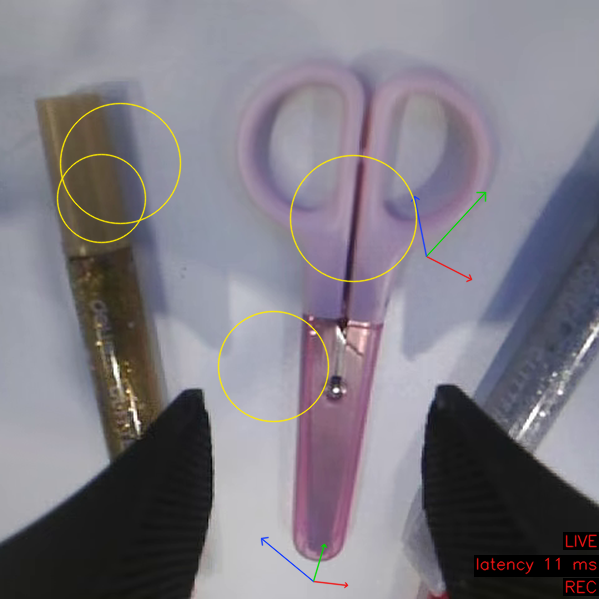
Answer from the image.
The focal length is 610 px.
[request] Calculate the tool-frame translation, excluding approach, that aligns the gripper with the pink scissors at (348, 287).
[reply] 0.3 inches to the right, then 0.5 inches up
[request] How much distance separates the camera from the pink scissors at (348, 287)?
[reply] about 5.5 inches
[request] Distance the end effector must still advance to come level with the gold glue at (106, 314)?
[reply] about 0.9 inches
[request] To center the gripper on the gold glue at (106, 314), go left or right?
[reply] left
